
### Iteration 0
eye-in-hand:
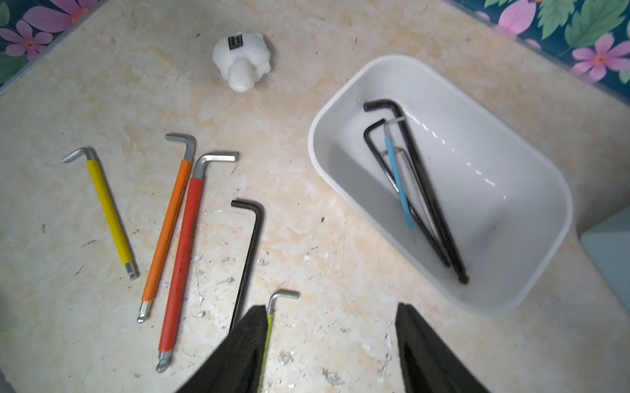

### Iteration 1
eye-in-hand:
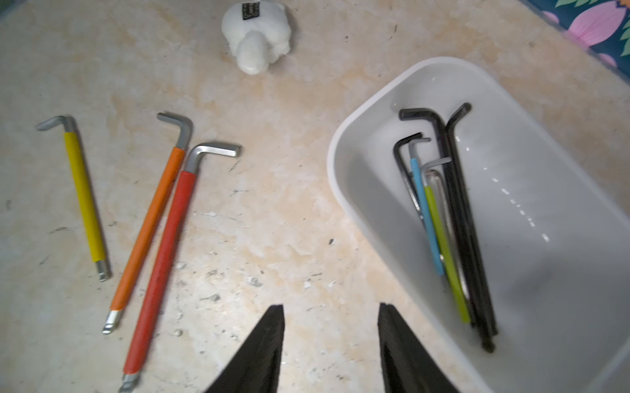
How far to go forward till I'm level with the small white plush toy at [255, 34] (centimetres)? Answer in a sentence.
Counting only the direction the gripper points, the small white plush toy at [255, 34] is ahead of the jaw tips by 18.3 centimetres.
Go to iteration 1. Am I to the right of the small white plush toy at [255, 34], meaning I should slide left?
yes
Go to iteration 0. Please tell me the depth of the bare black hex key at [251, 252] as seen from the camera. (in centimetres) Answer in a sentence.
Judging by eye, the bare black hex key at [251, 252] is 26.0 centimetres from the camera.
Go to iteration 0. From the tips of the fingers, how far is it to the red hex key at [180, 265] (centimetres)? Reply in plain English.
Distance from the fingertips to the red hex key at [180, 265]: 22.3 centimetres.
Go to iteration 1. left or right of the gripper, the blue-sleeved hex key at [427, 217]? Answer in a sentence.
Relative to the end effector, the blue-sleeved hex key at [427, 217] falls on the right.
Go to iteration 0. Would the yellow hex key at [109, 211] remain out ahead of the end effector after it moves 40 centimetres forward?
no
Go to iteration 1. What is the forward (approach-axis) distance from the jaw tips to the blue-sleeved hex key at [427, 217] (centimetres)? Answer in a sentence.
The fingertips would draw even with the blue-sleeved hex key at [427, 217] after a forward move of 12.0 centimetres.
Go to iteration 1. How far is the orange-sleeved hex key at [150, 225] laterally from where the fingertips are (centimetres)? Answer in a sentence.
With respect to the gripper tips, the lateral displacement of the orange-sleeved hex key at [150, 225] is 17.1 centimetres left.
